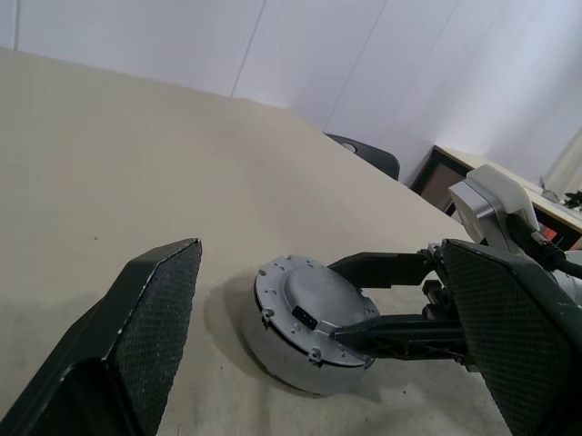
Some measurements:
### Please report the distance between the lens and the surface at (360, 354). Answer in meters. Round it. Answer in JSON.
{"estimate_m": 0.21}

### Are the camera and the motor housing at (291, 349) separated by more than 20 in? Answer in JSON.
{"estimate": false}

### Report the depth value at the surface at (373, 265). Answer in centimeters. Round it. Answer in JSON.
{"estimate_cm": 26}

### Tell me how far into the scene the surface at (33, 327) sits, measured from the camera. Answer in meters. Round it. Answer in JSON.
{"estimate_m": 0.18}

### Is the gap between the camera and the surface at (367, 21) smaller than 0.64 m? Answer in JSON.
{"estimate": false}

